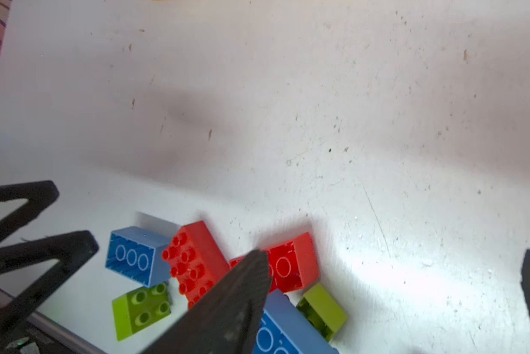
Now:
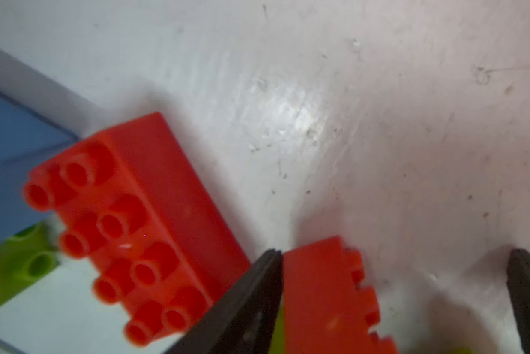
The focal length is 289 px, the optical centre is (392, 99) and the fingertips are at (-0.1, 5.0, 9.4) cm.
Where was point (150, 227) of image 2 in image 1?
[203, 268]
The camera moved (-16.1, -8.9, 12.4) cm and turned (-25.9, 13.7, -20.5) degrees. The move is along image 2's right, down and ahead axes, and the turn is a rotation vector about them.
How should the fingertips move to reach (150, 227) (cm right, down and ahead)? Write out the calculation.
Match in image 1: (203, 268)
Lens distortion: small, but non-square pixels can throw off triangulation
Estimated depth ≈ 8.7 cm
Right of the camera ≈ -7.3 cm
Down from the camera ≈ 3.6 cm
From the fingertips = (right, down, depth) − fingertips = (-7.3, 3.6, 8.7) − (-0.1, 5.0, 9.4) = (-7.2, -1.4, -0.7) cm
Is that point where the fingertips would close? no
